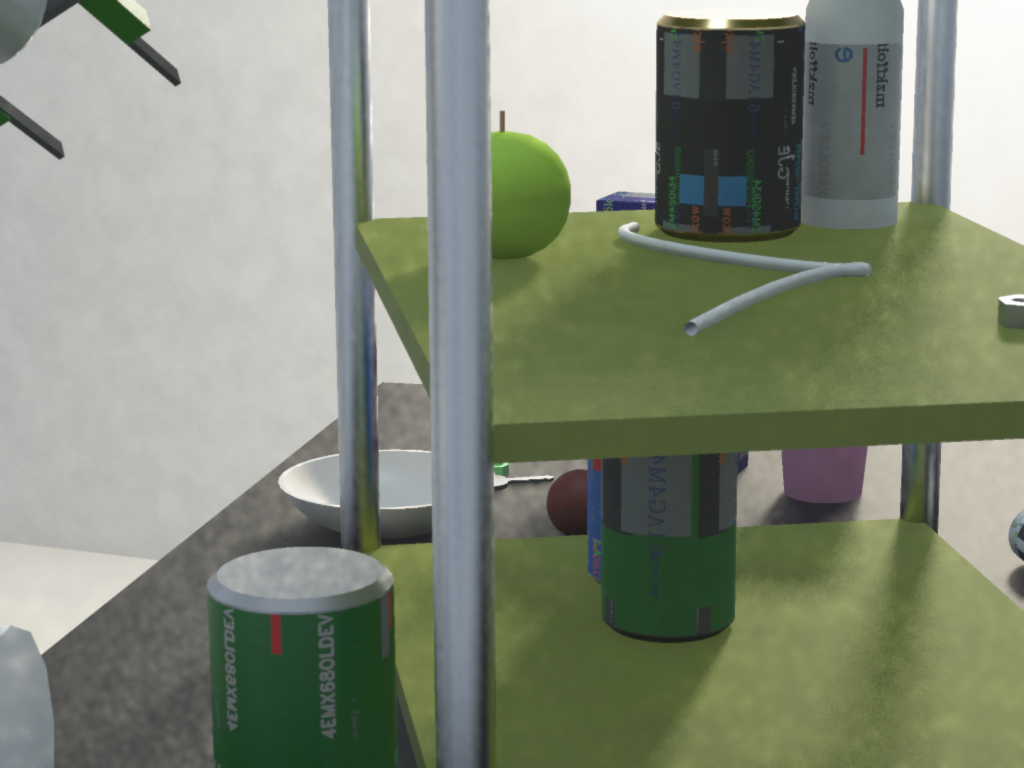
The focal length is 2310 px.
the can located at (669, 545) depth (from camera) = 43.2 inches.
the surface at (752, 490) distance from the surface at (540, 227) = 15.3 inches.
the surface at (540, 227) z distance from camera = 42.6 inches.
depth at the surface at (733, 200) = 44.8 inches.
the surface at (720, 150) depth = 44.6 inches.
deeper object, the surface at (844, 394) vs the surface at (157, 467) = The surface at (157, 467).
